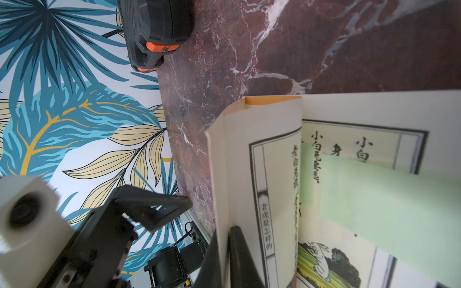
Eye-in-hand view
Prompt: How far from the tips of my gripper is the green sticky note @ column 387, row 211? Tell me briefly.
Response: About 3.6 inches straight-line.

